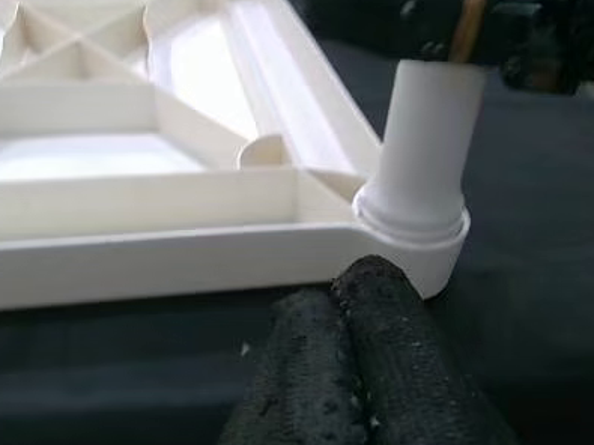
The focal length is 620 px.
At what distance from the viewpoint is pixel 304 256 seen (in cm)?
23.2

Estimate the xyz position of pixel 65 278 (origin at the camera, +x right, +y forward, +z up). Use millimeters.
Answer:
(-81, 214, -20)

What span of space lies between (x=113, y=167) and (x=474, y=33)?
183 mm

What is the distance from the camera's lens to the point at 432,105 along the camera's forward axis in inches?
7.91

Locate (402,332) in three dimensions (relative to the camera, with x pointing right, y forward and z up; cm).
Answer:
(1.2, 7.1, -1.3)

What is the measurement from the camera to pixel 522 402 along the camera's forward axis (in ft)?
0.71

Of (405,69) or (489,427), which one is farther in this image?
(405,69)

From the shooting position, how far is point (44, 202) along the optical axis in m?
0.24

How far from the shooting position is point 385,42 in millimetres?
194

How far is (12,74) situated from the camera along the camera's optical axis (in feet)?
1.06

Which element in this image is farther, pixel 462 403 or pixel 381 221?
pixel 381 221

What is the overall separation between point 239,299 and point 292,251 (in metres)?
0.03

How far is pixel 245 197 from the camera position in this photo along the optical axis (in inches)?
10.06

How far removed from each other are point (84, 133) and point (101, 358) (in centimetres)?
15.3

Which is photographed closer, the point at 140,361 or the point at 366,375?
the point at 366,375

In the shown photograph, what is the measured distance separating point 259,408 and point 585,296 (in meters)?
0.23

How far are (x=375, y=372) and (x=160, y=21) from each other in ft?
1.44

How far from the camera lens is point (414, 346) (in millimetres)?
68

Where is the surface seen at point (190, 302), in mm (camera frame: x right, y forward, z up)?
(-41, 235, -31)

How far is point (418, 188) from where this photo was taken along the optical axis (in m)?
0.22

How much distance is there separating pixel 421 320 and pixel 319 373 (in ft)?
0.05
